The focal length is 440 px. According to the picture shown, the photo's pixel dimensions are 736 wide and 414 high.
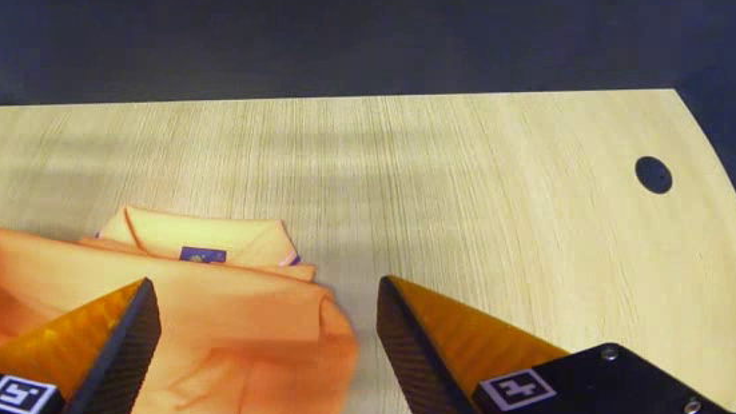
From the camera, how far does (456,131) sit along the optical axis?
43.8 cm

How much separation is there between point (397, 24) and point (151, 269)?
1.015ft

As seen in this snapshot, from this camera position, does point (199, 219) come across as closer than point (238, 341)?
No

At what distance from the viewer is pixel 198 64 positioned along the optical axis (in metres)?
0.388

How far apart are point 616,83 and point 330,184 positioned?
37.8 cm

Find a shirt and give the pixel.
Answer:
(243, 374)

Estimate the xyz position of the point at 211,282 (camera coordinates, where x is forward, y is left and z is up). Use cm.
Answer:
(30.2, 11.1, -6.8)

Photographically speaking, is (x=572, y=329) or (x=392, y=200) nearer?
(x=572, y=329)

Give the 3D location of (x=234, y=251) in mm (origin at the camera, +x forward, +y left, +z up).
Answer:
(343, 108, -45)

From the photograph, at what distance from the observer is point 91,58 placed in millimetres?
358

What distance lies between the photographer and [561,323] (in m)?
0.323

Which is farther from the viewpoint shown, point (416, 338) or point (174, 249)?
point (174, 249)

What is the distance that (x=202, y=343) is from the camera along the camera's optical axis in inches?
11.40

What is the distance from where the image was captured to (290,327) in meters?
0.305

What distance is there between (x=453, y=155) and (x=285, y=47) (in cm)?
20.4

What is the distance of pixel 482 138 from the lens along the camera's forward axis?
1.423 ft

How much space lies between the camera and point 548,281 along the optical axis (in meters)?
0.345

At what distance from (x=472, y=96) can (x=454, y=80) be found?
3.9cm
